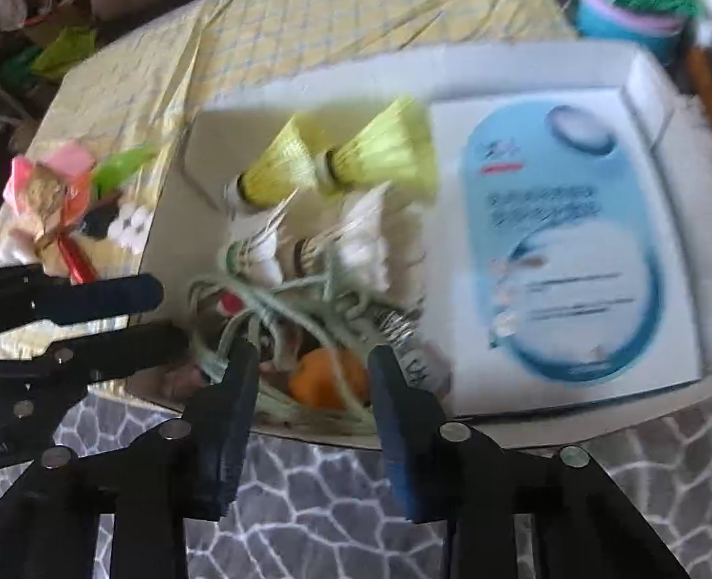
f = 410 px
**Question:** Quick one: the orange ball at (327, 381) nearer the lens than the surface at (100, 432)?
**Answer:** Yep

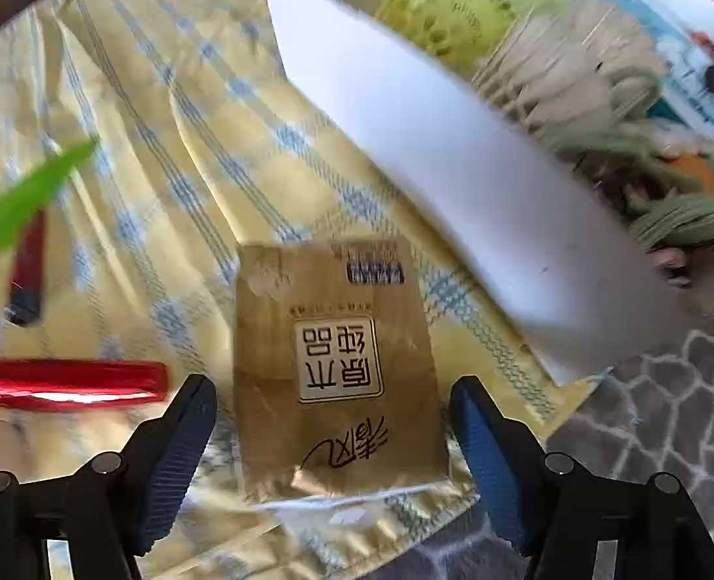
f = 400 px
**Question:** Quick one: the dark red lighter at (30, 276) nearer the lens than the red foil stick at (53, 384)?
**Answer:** Nope

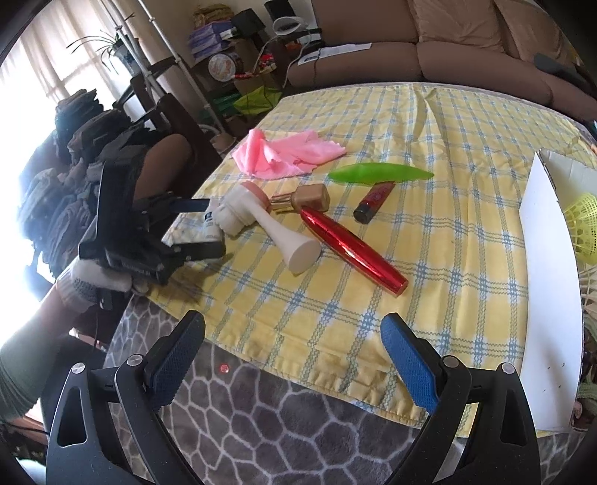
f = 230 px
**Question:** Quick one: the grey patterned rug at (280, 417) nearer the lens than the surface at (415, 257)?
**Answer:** Yep

